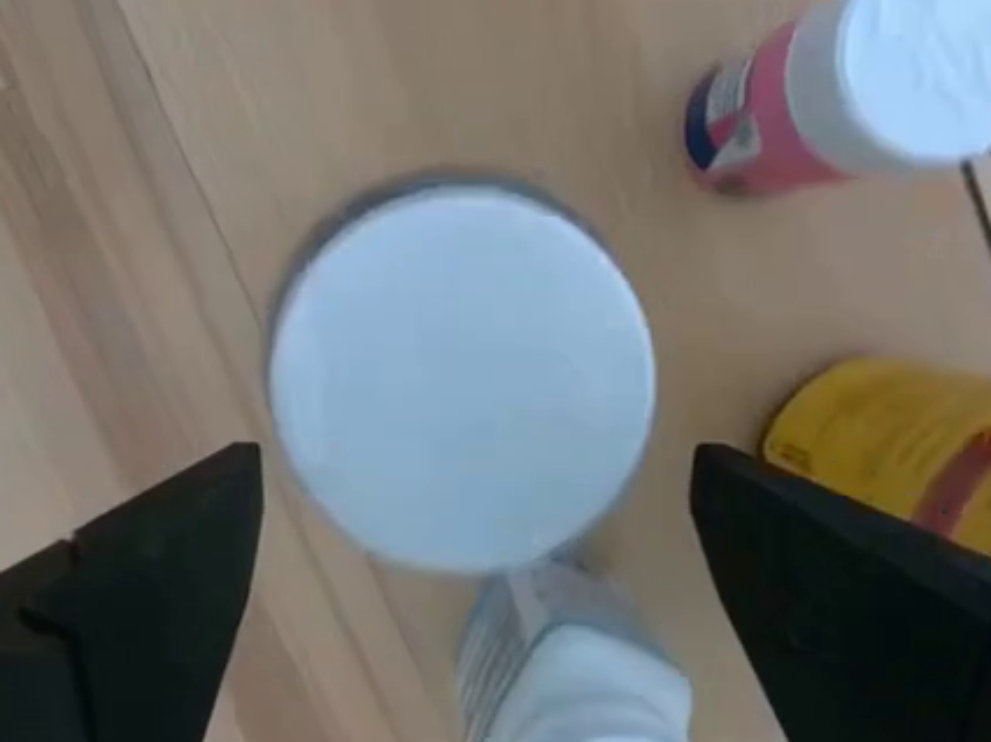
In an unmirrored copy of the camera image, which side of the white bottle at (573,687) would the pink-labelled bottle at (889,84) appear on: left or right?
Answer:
right
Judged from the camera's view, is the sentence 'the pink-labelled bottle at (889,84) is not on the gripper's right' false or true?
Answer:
false
